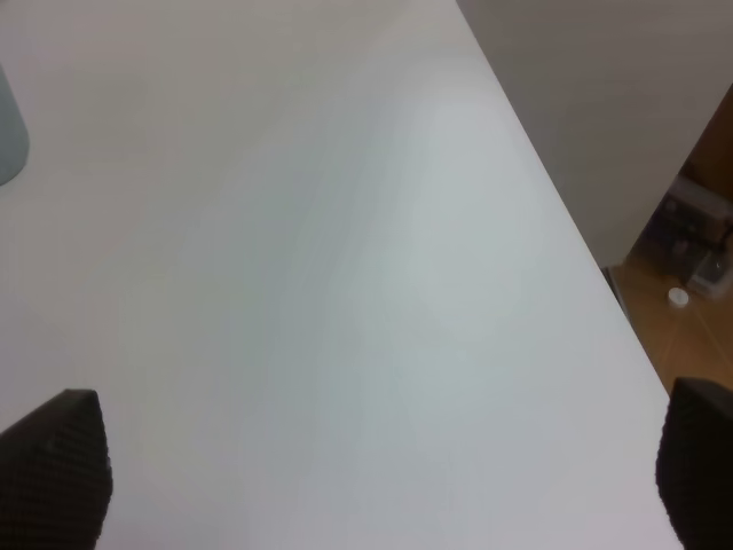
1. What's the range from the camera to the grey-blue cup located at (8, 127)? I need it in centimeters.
approximately 44.2 centimeters
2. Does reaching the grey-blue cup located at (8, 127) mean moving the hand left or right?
left
